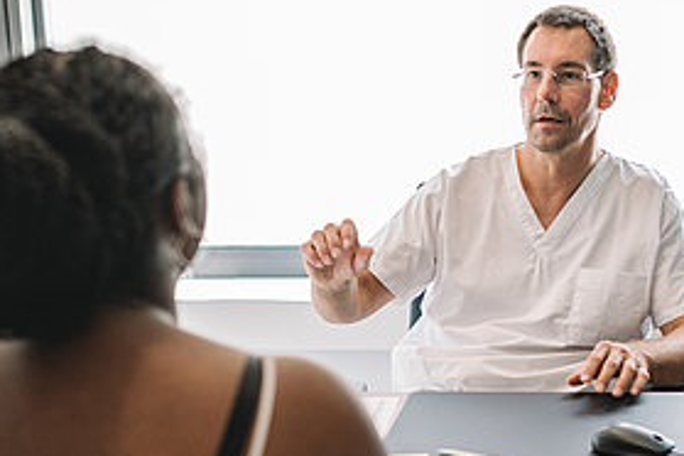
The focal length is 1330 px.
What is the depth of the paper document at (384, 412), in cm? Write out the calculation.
Opposite edges: (381, 393), (381, 438)
Physical span ~ 7.2 cm
Span in the image = 438 - 393 = 45 px
Distance = focal length * physical span / span in the image = 1330 * 7.2 / 45 = 212.8 cm
